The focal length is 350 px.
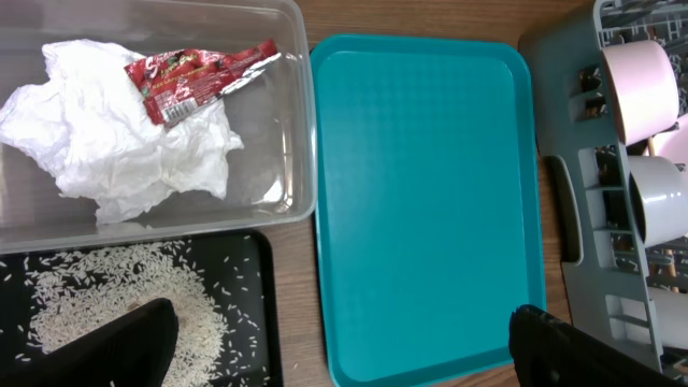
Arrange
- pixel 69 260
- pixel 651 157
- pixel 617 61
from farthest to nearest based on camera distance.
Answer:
pixel 651 157 → pixel 617 61 → pixel 69 260

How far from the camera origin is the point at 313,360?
1.280 feet

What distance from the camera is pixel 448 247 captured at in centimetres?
44.3

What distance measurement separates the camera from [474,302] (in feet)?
1.486

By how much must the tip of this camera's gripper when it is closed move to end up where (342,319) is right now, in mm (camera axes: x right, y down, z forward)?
(-2, 109, 305)

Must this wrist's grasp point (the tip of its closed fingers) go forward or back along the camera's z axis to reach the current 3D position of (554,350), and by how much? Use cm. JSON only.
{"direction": "back", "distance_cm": 1.9}

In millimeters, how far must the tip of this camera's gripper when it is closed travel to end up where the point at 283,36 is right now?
288

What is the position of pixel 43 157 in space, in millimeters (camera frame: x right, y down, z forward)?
(-265, -33, 304)

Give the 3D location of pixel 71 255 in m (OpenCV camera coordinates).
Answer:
(-0.256, 0.056, 0.323)

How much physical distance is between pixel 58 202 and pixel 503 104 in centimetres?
51.8

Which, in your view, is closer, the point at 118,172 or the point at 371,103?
the point at 118,172

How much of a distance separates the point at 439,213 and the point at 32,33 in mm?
450

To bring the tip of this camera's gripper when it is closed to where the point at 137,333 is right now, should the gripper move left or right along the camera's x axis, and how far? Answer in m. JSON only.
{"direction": "left", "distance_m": 0.046}

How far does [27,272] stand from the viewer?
314 millimetres

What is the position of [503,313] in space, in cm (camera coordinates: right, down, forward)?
(21.3, 15.9, 46.6)

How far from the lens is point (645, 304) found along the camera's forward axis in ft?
1.305

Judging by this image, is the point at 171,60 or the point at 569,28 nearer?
the point at 171,60

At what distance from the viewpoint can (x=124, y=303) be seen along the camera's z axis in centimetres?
33.4

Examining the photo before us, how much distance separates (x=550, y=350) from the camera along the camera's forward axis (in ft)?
0.255

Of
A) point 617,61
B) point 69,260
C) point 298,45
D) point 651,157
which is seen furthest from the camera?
point 651,157

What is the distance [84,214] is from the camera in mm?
324

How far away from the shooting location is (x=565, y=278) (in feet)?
1.602

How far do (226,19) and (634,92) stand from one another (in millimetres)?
418

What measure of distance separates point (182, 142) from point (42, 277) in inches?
6.93

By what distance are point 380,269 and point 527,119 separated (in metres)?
0.285

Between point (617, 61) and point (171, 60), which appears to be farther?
point (617, 61)

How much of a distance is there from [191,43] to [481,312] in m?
0.465
